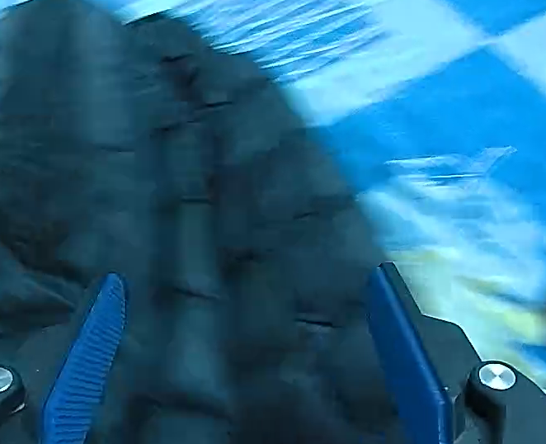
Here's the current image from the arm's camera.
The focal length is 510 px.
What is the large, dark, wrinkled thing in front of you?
It's a piece of dark fabric, possibly a garment.
In terms of distance to the camera, which is greater: point [372, 101] or point [52, 384]?
point [372, 101]
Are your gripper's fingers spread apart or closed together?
Spread apart.
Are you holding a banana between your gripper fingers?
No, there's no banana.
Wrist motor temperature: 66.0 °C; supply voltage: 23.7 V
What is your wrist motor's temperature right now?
66.0 °C
What's the range from the camera to the blue patterned bedspread at [447, 63]? No need to be exact.
approximately 11 inches
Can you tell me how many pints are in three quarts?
There are six pints in three quarts.
